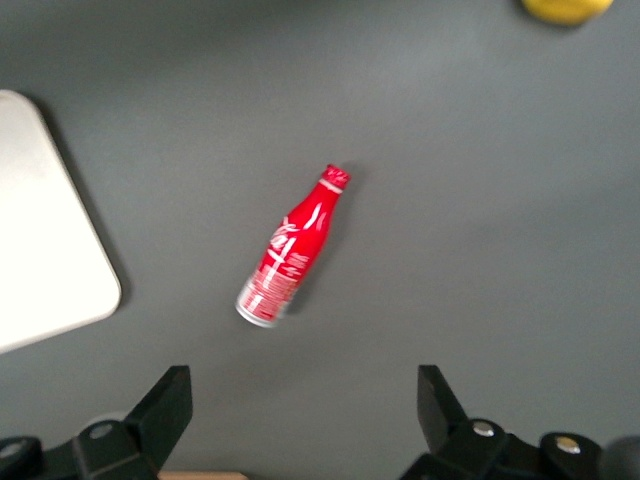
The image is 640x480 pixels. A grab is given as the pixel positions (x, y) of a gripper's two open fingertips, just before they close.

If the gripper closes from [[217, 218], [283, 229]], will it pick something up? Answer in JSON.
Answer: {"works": false, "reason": "finger_hits_object"}

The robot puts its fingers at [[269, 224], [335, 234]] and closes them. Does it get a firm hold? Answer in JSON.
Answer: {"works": true}

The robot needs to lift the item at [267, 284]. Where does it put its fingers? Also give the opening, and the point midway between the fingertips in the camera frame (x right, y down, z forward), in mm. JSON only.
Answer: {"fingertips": [[265, 230], [323, 262]], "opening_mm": 70, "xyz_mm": [-31, 6, 405]}

